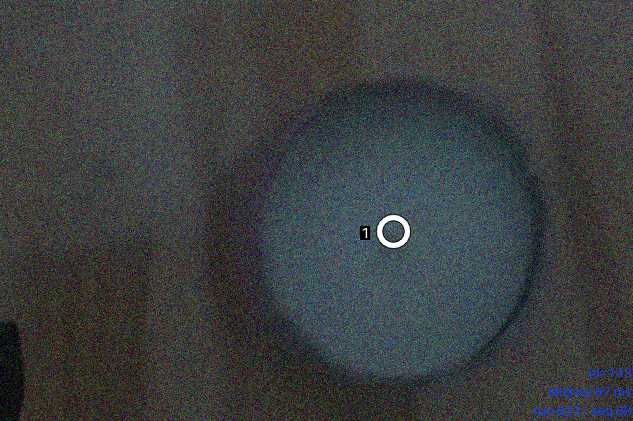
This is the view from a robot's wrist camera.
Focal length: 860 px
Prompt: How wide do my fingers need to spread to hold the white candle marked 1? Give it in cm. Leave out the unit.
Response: 5.6

